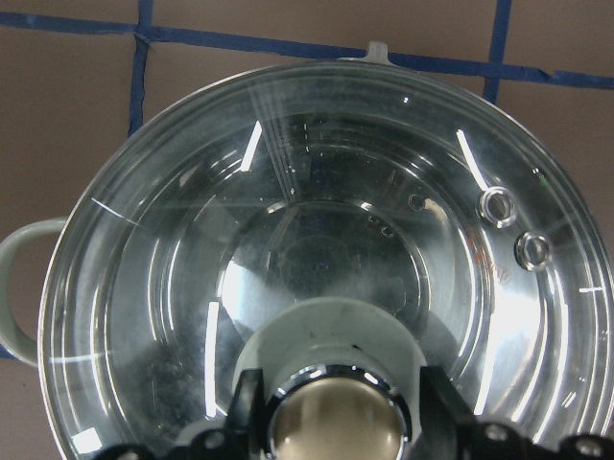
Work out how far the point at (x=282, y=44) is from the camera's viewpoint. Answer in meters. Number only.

0.304

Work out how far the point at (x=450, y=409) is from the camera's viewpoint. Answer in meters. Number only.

0.124

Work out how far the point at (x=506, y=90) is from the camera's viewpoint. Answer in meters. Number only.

0.307

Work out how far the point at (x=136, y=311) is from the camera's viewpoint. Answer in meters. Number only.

0.208

